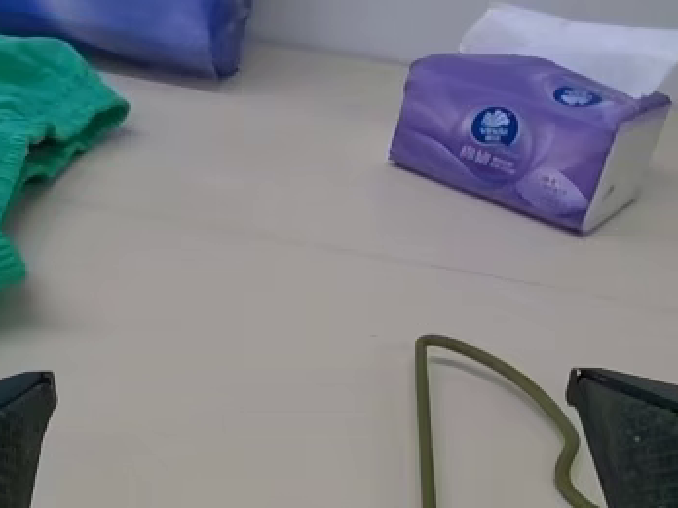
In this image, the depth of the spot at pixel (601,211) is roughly 423mm.
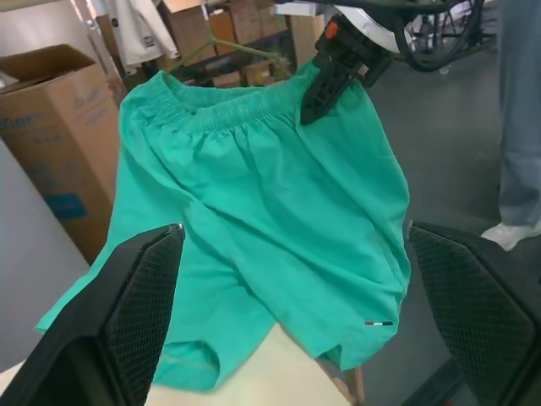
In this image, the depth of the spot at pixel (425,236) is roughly 97mm.
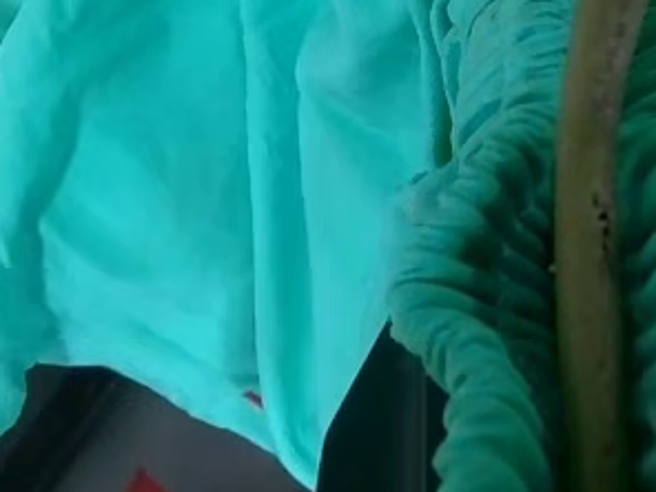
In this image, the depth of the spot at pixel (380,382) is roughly 65mm.
